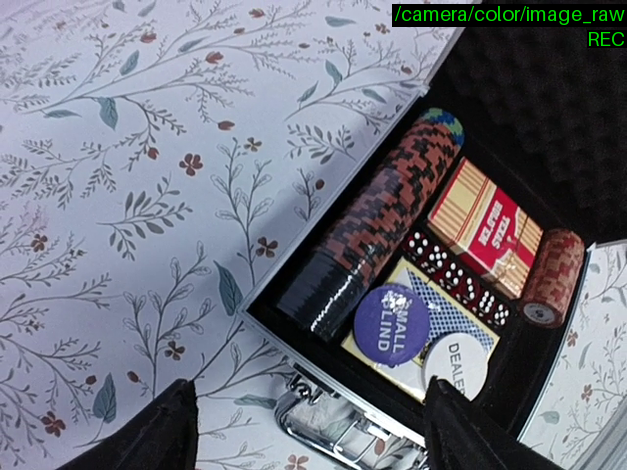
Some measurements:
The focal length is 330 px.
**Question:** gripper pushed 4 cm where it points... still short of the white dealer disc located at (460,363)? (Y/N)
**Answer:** Y

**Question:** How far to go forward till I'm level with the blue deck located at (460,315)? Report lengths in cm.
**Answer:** 8.6 cm

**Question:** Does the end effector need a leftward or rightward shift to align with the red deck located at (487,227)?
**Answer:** Right

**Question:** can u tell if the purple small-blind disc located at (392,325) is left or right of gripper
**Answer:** Right

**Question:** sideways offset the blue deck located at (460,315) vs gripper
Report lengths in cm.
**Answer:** 9.2 cm to the right

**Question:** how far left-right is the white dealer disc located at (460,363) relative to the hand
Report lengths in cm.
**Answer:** 9.0 cm to the right

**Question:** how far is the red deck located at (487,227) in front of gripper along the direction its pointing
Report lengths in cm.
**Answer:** 13.0 cm

